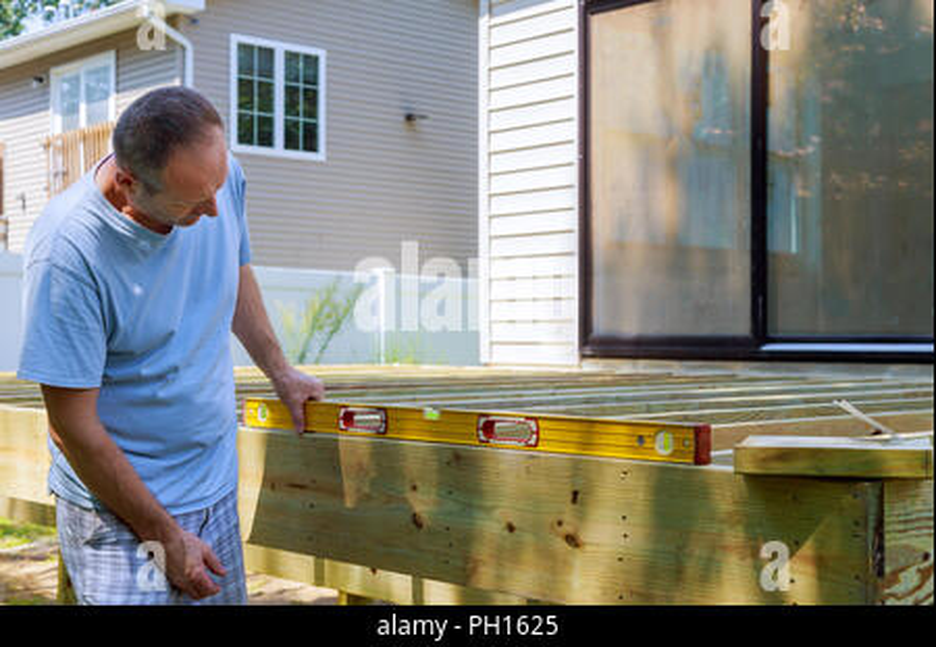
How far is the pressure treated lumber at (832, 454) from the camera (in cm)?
213.0
